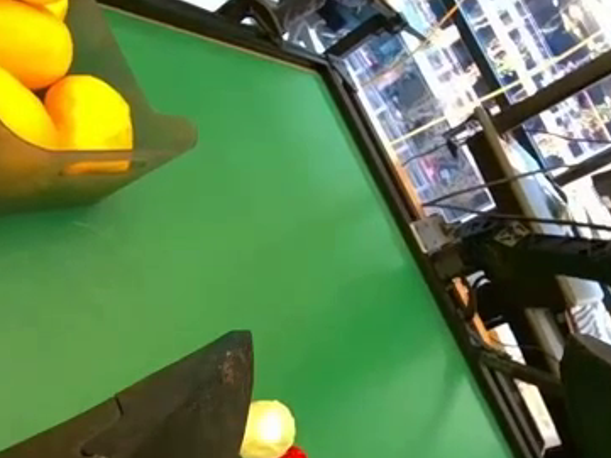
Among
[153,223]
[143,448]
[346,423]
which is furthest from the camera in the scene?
[346,423]

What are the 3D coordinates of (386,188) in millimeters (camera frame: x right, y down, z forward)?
(121, -59, 812)

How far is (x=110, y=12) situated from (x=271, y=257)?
25.0cm

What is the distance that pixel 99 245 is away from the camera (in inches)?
14.01

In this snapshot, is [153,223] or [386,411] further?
[386,411]

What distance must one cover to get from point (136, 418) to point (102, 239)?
0.310m

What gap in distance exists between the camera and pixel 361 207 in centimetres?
72.7

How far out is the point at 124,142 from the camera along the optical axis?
0.337 metres

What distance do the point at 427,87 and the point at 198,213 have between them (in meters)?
3.075

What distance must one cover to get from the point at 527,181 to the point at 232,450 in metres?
1.096

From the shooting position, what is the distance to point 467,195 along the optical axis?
3.596ft

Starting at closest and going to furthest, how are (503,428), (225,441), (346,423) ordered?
(225,441) < (346,423) < (503,428)

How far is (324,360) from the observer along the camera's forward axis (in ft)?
1.615

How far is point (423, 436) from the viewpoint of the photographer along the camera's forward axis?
1.887 feet

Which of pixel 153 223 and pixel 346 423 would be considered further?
pixel 346 423

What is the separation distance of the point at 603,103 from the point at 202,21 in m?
3.129

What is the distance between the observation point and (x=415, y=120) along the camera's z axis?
3.347 metres

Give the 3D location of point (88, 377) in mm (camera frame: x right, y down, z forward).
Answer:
(-120, 83, 305)

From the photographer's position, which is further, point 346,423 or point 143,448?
point 346,423

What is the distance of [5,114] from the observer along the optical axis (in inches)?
10.70

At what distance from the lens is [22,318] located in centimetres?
29.3

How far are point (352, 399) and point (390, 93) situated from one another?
3067 millimetres

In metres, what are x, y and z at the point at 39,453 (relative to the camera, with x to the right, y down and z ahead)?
(-0.030, 0.025, 0.061)
